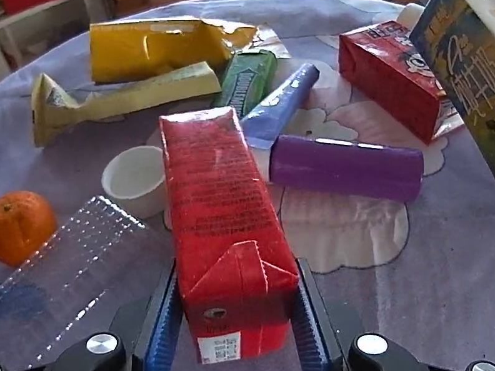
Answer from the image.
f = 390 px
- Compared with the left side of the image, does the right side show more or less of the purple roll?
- More.
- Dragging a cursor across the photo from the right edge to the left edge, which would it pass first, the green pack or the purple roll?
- The purple roll.
